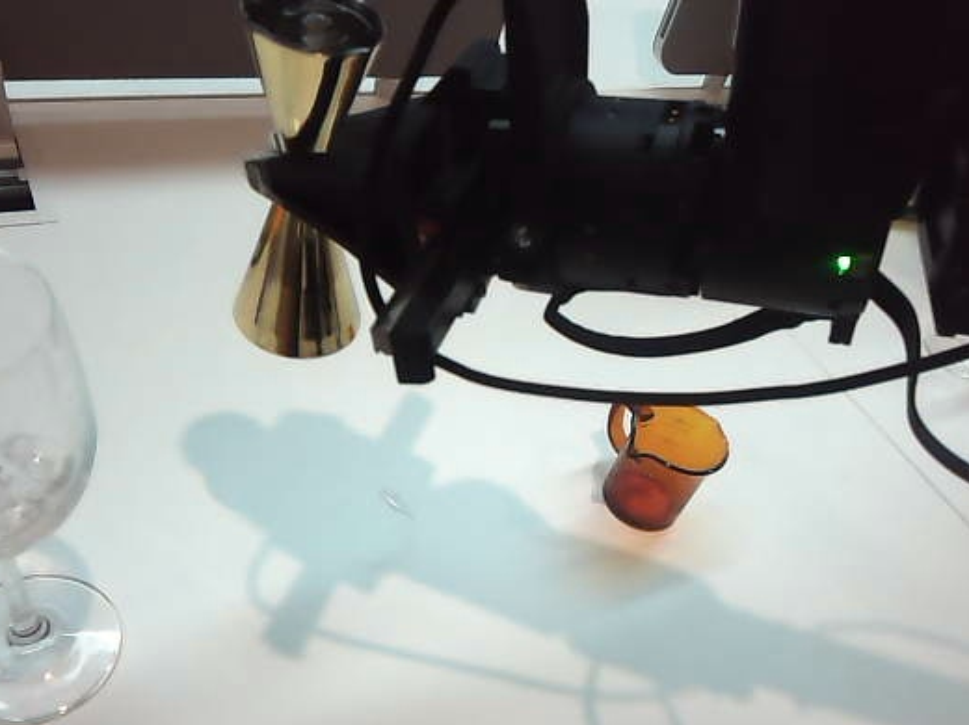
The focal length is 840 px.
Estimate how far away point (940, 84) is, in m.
0.190
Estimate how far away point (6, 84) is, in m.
0.643
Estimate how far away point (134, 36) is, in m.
0.631
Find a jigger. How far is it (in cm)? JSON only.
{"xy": [313, 45], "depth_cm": 24.5}
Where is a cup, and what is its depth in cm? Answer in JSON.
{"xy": [668, 447], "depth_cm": 48.9}
